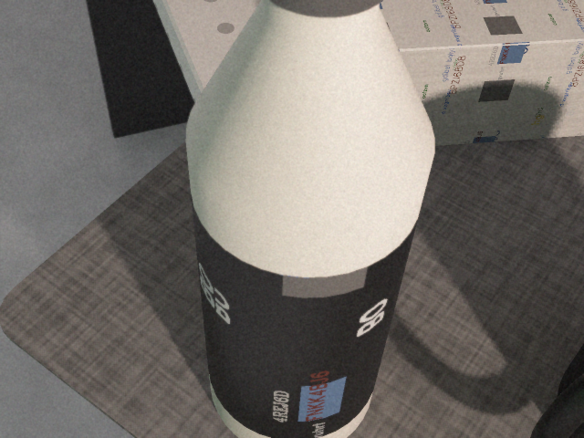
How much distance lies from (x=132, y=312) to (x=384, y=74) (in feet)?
0.630

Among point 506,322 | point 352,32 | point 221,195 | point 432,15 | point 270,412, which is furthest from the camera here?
point 432,15

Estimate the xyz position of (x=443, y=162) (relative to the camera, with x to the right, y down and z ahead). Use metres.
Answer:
(0.076, -0.028, 0.392)

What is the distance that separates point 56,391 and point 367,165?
867 millimetres

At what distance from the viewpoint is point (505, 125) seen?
393 millimetres

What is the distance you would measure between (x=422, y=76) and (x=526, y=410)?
0.154m

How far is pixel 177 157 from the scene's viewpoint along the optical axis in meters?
0.388

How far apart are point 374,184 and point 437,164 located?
214 millimetres

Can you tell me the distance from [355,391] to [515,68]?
0.181 metres

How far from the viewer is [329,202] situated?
0.183 meters

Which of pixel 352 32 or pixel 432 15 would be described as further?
pixel 432 15

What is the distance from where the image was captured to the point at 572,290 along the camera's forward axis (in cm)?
34.6

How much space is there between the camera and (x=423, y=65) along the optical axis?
35.4 centimetres

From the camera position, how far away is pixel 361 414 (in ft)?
0.973

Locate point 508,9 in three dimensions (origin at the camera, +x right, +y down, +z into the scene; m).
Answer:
(0.102, -0.099, 0.367)

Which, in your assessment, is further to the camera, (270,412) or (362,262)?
(270,412)

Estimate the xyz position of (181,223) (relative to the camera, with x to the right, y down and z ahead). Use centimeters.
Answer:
(-5.1, 0.2, 36.2)

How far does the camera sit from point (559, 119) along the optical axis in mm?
394

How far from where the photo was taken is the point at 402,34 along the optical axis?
0.353 meters

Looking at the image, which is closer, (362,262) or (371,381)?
(362,262)

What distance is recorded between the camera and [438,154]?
15.57 inches

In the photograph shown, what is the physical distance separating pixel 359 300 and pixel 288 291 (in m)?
0.022

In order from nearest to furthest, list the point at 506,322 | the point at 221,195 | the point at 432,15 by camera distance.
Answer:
the point at 221,195, the point at 506,322, the point at 432,15
